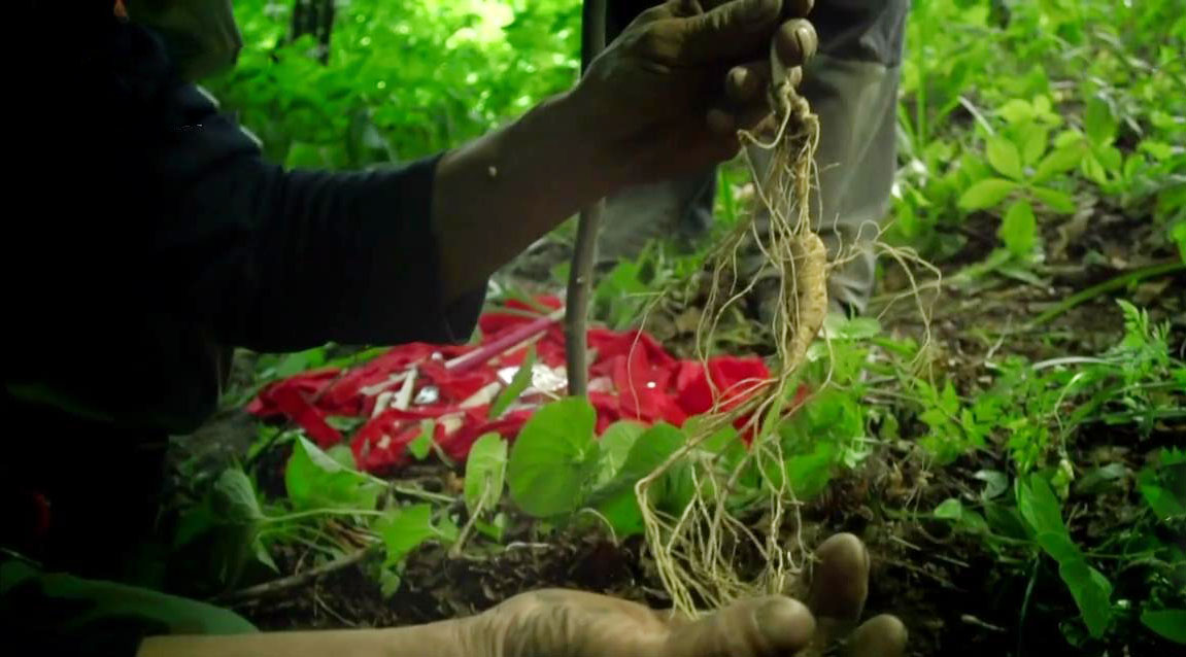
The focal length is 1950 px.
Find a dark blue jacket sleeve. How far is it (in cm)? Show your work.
Location: (296, 242)
Edge pixels: (146, 169), (473, 320)
Span in the image = √((473 − 146)² + (320 − 169)²) = 360 px
True span ≈ 26.2 cm
Distance = focal length × true span ÷ span in the image = 1950 × 26.2 ÷ 360 = 141.9 cm
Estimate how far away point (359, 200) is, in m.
1.420
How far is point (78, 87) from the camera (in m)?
1.289
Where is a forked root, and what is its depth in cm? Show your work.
Location: (794, 323)
Edge pixels: (709, 604), (809, 107)
Span in the image = √((809 − 709)² + (604 − 107)²) = 507 px
True span ≈ 32.5 cm
Distance = focal length × true span ÷ span in the image = 1950 × 32.5 ÷ 507 = 125.0 cm
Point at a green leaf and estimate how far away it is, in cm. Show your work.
Location: (1065, 553)
Edge pixels: (1025, 480), (1107, 628)
Span in the image = √((1107 − 1025)² + (628 − 480)²) = 169 px
True span ≈ 11.1 cm
Distance = focal length × true span ÷ span in the image = 1950 × 11.1 ÷ 169 = 128.1 cm
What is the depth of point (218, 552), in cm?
141.0
